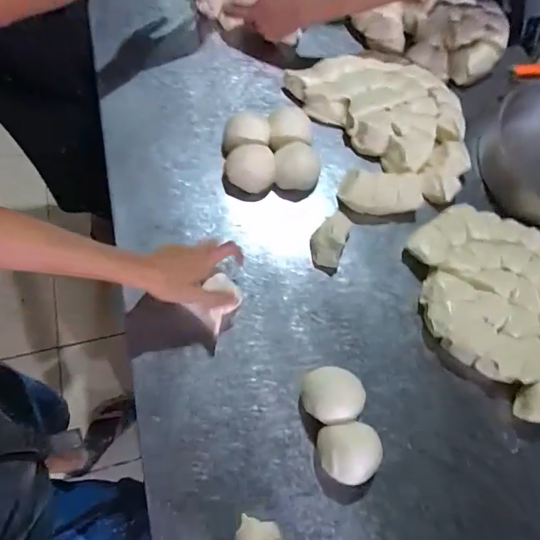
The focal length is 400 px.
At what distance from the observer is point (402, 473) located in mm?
533

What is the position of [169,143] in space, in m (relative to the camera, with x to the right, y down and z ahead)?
(-0.171, -0.215, 0.682)

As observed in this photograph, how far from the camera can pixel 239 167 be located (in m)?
0.626

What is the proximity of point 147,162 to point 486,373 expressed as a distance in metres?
0.611

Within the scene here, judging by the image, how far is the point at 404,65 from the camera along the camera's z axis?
74.7 centimetres

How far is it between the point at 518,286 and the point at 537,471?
0.851 feet

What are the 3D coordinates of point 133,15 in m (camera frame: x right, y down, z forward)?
(-0.265, -0.497, 0.780)

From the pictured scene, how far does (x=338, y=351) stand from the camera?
58.0cm

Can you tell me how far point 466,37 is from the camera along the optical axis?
772 mm

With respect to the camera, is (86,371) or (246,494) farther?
(86,371)

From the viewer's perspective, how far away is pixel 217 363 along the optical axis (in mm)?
561

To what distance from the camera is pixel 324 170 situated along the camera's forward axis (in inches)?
26.78

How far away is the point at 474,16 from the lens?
0.786 metres

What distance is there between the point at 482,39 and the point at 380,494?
0.840 meters

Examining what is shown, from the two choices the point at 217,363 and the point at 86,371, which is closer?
the point at 217,363

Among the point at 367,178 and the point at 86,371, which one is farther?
the point at 86,371

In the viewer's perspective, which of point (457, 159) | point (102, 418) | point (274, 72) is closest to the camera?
point (457, 159)

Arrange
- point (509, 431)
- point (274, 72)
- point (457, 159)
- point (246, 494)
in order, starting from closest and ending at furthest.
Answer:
point (246, 494), point (509, 431), point (457, 159), point (274, 72)

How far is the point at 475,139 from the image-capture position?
2.534 ft

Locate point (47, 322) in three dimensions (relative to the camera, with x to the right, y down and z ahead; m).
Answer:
(-0.770, 0.184, 1.391)

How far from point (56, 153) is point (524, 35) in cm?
103.6

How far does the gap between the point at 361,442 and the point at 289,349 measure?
0.156m

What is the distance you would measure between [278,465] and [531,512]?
339mm
